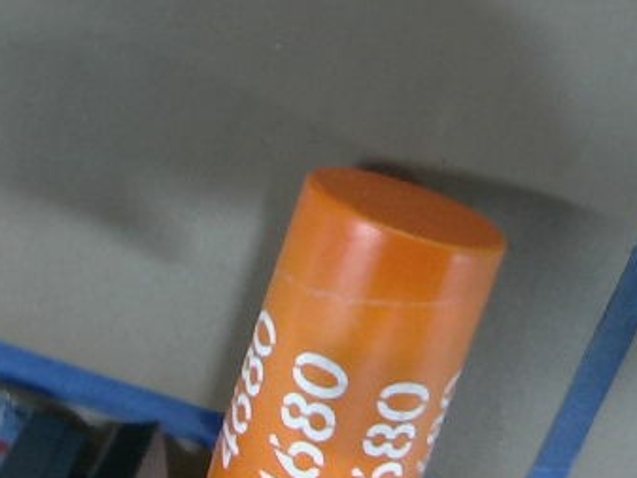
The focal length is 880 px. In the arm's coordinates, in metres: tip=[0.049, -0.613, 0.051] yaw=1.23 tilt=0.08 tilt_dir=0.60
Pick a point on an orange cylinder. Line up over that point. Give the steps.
Orange cylinder: at (386, 267)
Going straight down, the gripper lands at: (409, 380)
Gap right in the picture ≈ -0.005 m
Gap up in the picture ≈ 0.025 m
Picture right, in the arm's axes = (cos(yaw), sin(yaw)) = (cos(1.23), sin(1.23)) = (0.334, 0.942)
Picture up, in the arm's axes = (-sin(yaw), cos(yaw)) = (-0.942, 0.334)
Move = gap right * picture right + gap up * picture up = -0.005 * (0.334, 0.942) + 0.025 * (-0.942, 0.334) = (-0.025, 0.004) m
Goal = tip + move = (0.049, -0.613) + (-0.025, 0.004) = (0.024, -0.609) m
Distance to move = sqrt((-0.025)^2 + 0.004^2) = 0.025 m
Lined up already (within 0.02 m)? 0.025 >= 0.02, so no
